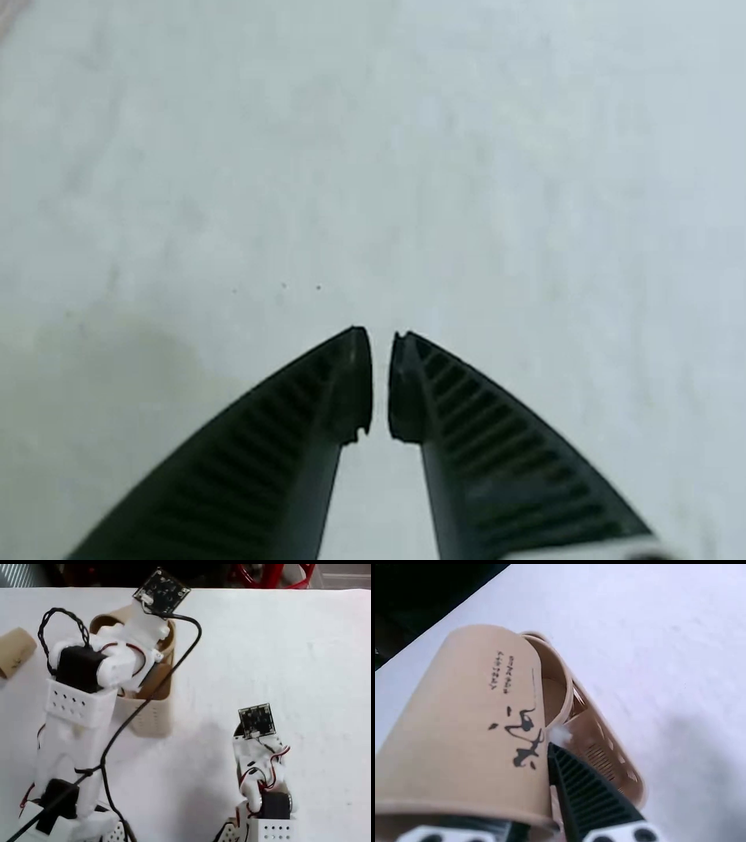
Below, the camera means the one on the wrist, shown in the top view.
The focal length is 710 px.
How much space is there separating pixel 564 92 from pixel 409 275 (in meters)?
0.112

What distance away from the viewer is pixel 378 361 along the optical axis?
0.212 metres

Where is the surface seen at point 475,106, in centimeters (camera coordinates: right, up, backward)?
(3.9, 6.6, -26.8)

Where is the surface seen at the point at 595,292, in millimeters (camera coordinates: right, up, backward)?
(75, -4, -240)

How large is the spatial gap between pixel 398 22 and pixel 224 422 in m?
0.213

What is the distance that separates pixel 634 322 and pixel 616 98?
4.00 inches

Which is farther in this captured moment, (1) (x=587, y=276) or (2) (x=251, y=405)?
(1) (x=587, y=276)

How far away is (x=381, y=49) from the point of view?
0.894ft

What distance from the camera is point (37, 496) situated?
17.8cm

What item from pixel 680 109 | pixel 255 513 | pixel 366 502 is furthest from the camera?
pixel 680 109

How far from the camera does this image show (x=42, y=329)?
19.7 cm

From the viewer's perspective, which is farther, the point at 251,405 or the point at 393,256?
the point at 393,256

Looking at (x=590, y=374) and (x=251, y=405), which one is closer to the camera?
(x=251, y=405)

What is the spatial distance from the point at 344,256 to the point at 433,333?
0.037 m

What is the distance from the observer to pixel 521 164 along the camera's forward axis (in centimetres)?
26.0

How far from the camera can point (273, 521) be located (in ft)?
0.300

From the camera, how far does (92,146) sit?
22.7 centimetres

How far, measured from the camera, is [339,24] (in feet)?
0.901

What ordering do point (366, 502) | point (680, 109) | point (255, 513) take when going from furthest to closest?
point (680, 109) > point (366, 502) > point (255, 513)

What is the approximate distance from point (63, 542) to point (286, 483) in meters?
0.104

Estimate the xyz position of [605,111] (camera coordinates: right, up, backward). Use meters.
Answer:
(0.093, 0.068, -0.282)

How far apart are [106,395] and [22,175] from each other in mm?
74

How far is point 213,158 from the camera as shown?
0.767 feet
